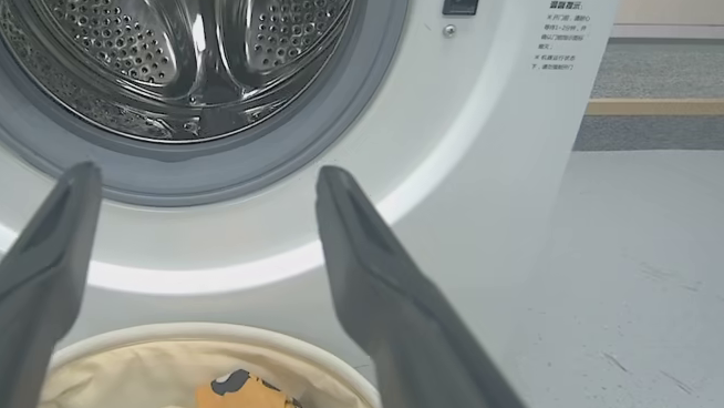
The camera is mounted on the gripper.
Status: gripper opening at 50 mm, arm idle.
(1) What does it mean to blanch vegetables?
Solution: Boil briefly, then cool in ice water
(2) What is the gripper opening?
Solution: 50 mm
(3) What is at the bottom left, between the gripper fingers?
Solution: A cream basket
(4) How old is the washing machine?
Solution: Can't tell from the photo
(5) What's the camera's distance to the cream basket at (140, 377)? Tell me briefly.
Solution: Close to 47.5 cm.
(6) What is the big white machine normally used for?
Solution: Washing clothes
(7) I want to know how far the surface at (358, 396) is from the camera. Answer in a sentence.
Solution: The camera is 45.0 cm from the surface at (358, 396).
